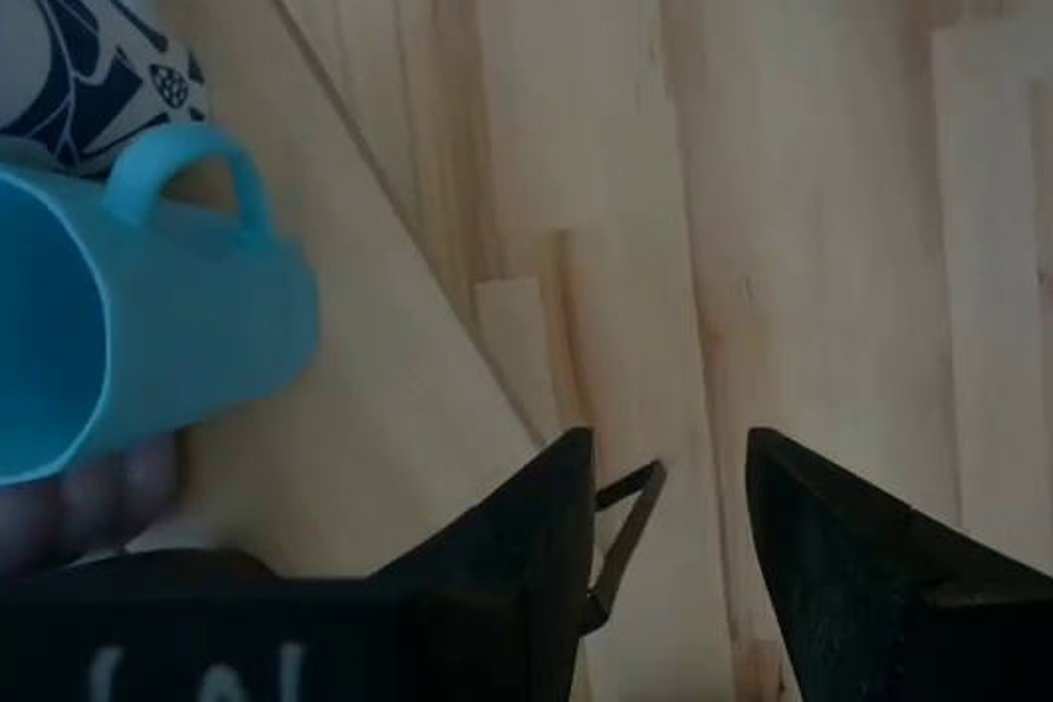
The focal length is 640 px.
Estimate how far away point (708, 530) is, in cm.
39.1
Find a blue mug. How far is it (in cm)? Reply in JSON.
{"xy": [153, 296], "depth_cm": 17.5}
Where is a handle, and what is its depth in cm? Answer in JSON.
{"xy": [175, 145], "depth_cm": 17.2}
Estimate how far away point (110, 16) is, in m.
0.208
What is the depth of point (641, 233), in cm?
37.8
